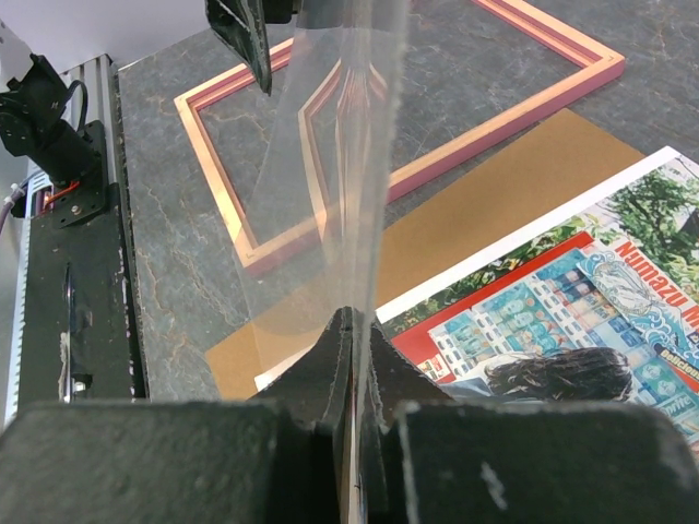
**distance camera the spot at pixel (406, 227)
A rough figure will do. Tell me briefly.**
Approximately 42 cm.

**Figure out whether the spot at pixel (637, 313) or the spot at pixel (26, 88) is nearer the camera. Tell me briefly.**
The spot at pixel (637, 313).

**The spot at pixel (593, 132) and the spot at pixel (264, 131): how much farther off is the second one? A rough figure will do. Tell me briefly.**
17 cm, approximately.

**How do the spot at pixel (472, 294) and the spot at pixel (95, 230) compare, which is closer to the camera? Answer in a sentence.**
Pretty sure it's the spot at pixel (472, 294).

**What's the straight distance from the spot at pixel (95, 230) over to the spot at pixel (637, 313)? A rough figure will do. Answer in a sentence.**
It's about 55 cm.

